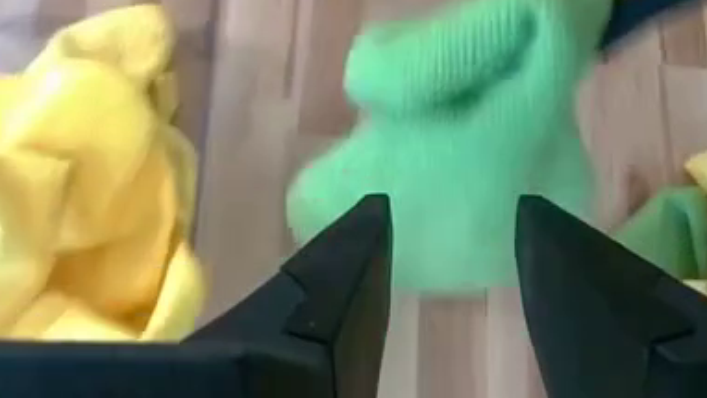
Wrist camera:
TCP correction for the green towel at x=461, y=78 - 5 millimetres right, 9 millimetres up
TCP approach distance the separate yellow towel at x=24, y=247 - 126 millimetres
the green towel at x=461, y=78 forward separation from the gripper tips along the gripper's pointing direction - 65 millimetres
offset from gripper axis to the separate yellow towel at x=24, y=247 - 175 millimetres left, 83 millimetres down
